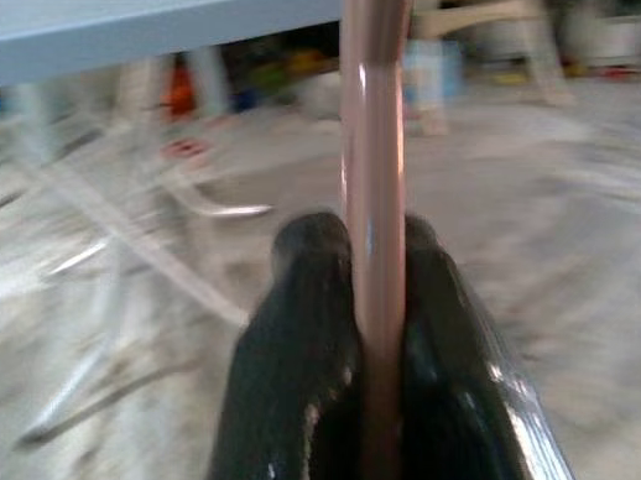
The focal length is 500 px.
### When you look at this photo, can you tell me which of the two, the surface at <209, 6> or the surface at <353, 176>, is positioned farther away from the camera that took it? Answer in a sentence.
Between the surface at <209, 6> and the surface at <353, 176>, the more distant from the lens is the surface at <209, 6>.

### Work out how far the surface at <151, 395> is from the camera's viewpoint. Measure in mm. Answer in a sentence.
The distance from the camera to the surface at <151, 395> comes out to 1005 mm.

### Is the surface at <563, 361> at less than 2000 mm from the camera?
yes

